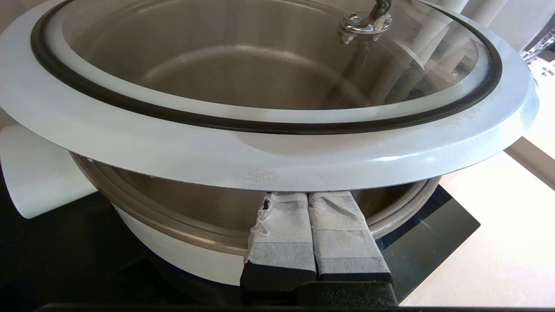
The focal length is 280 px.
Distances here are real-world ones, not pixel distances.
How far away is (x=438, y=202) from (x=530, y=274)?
0.387 feet

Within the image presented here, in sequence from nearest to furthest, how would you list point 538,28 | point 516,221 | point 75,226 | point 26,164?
point 26,164
point 75,226
point 516,221
point 538,28

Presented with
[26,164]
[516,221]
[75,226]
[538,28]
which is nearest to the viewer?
[26,164]

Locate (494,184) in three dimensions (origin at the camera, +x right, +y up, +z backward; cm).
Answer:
(30.0, -3.5, -39.1)

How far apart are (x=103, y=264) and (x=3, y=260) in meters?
0.085

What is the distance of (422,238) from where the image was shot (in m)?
0.326

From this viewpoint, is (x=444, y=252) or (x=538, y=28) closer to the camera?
(x=444, y=252)

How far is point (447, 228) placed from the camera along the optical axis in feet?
1.114

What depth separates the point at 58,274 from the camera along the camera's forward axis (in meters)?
0.247

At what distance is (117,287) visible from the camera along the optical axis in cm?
24.4

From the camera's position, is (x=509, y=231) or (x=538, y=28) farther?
(x=538, y=28)

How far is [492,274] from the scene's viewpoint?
31.5 centimetres

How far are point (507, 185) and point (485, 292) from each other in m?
0.171

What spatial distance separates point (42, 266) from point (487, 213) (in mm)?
495

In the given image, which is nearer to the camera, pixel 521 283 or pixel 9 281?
pixel 9 281

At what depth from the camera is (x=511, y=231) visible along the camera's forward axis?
0.349 metres

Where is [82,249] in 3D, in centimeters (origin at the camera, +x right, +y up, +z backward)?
(-18.7, -8.5, -26.3)

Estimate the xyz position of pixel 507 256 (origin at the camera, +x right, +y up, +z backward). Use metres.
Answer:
(0.268, -0.114, -0.329)

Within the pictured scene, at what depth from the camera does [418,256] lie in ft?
1.024

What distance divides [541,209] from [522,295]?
0.446ft

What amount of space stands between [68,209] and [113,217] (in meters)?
0.048

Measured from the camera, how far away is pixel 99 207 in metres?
0.291

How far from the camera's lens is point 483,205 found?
1.216ft
